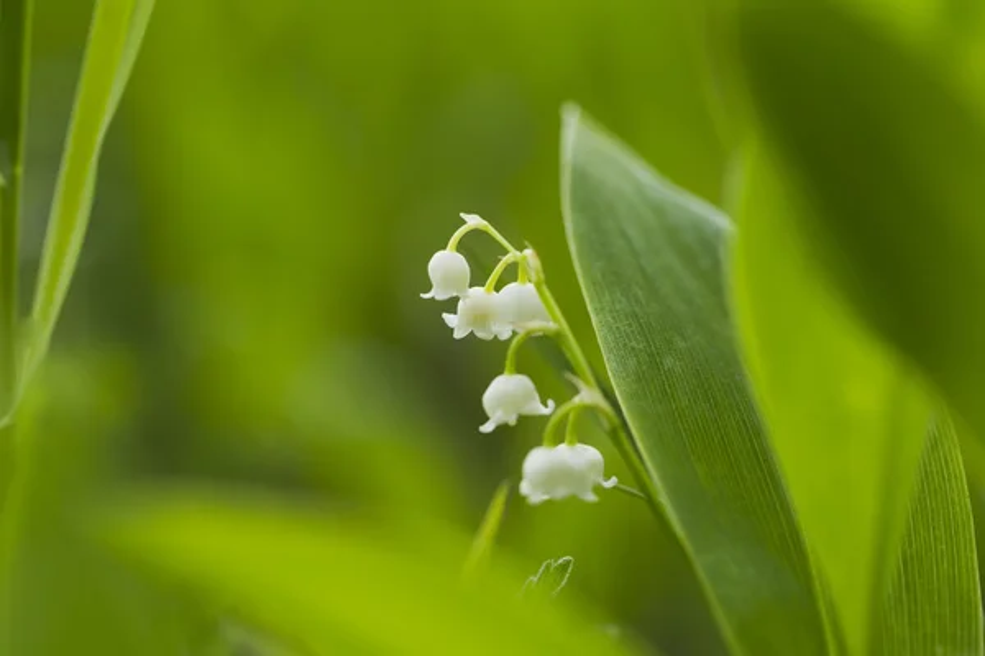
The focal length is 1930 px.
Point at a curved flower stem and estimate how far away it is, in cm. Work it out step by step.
Pixel: (593, 384)
Edges: (527, 259), (665, 519)
Span in the image = √((665 − 527)² + (519 − 259)²) = 294 px
Actual span ≈ 3.3 cm
Distance = focal length × actual span ÷ span in the image = 1930 × 3.3 ÷ 294 = 21.7 cm
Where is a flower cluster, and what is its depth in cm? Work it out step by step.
Pixel: (516, 387)
Edges: (463, 214), (581, 499)
Span in the image = √((581 − 463)² + (499 − 214)²) = 308 px
Actual span ≈ 3.6 cm
Distance = focal length × actual span ÷ span in the image = 1930 × 3.6 ÷ 308 = 22.6 cm
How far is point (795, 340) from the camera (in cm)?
23.4
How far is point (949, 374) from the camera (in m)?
0.18
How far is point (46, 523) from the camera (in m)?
0.20
